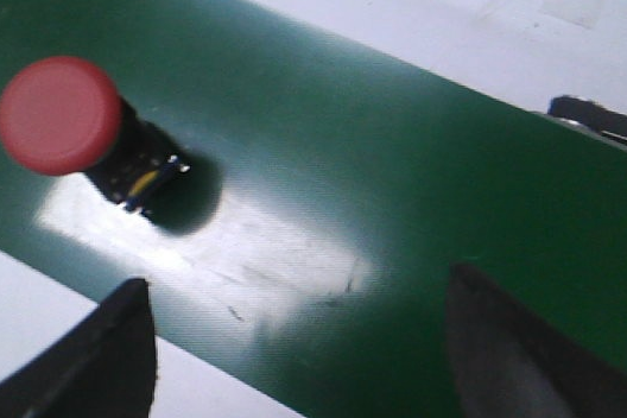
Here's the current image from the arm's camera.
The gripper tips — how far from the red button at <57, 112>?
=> It's 9.9 cm.
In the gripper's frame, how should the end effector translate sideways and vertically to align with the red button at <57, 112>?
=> Move 7.1 cm to the left and 2.4 cm up.
